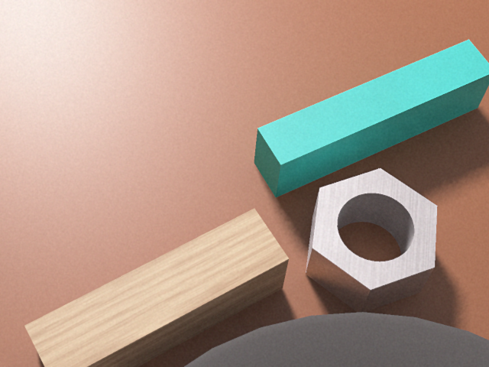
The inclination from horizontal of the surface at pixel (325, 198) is 0°.
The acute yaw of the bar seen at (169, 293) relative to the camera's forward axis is 54°.
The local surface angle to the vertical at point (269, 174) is 0°.
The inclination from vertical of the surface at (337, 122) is 90°.
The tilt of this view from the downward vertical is 30°.
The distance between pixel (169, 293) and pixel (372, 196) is 0.08 m.
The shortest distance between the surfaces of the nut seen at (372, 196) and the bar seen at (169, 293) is 0.01 m.
